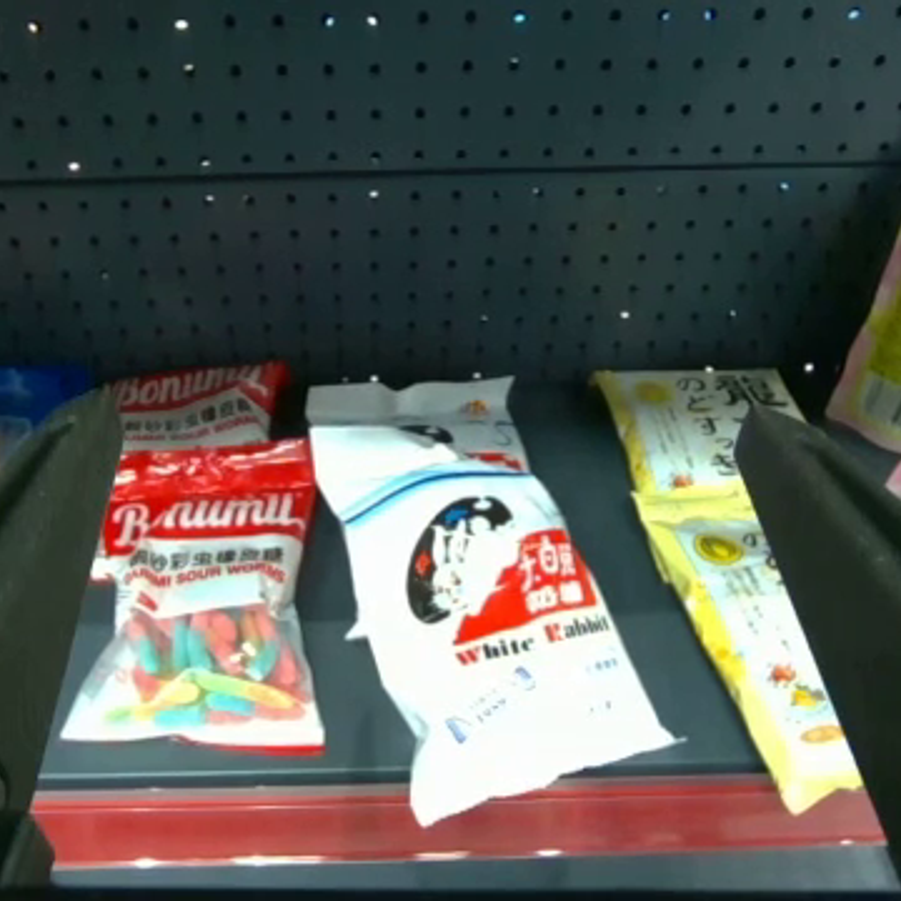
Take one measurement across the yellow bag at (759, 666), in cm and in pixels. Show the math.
True size ≈ 18.1 cm
Endpoints: (690, 500), (815, 800)
Size in pixels = √((815 − 690)² + (800 − 500)²) = 325 px
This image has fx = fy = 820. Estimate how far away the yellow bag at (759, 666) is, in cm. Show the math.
Depth = focal length × true size / size in pixels = 820 × 18.1 / 325 = 45.7 cm
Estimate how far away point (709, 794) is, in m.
0.401
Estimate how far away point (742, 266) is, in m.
0.532
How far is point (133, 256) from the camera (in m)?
0.516
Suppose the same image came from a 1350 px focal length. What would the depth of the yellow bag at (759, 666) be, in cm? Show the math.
Depth = focal length × true size / size in pixels = 1350 × 18.1 / 325 = 75.2 cm
